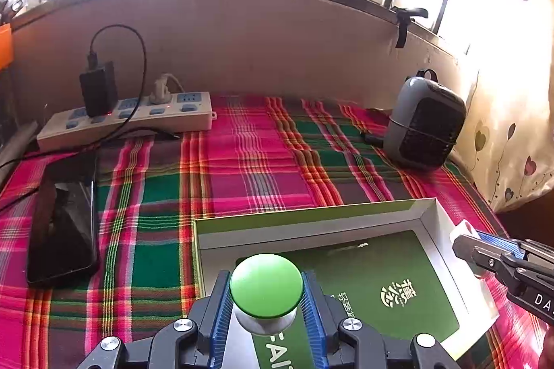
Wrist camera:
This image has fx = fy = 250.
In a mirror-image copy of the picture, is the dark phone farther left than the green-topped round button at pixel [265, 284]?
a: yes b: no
b
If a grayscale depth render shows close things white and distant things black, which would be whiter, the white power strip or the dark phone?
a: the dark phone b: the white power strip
a
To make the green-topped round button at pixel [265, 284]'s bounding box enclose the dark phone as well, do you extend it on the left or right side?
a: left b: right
a
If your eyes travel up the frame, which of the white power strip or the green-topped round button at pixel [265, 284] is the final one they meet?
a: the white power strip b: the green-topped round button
a
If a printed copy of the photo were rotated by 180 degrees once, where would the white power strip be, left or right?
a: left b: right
b
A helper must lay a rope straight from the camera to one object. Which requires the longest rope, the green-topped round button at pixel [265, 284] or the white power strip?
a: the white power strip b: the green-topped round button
a
